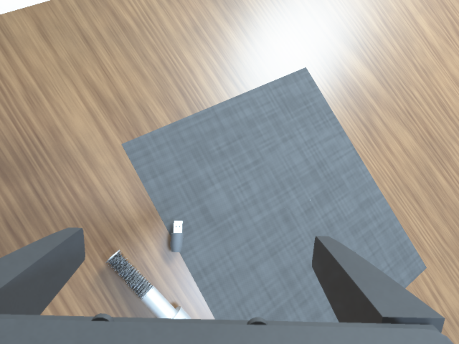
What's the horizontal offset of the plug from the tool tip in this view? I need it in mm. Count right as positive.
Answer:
-35
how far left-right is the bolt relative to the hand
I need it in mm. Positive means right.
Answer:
-59
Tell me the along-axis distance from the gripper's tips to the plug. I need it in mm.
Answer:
137
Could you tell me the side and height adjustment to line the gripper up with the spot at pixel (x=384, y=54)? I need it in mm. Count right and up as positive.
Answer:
+256, +135
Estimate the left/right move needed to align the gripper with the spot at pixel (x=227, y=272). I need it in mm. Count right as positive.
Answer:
+13
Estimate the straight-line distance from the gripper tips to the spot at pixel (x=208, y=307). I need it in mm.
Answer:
184
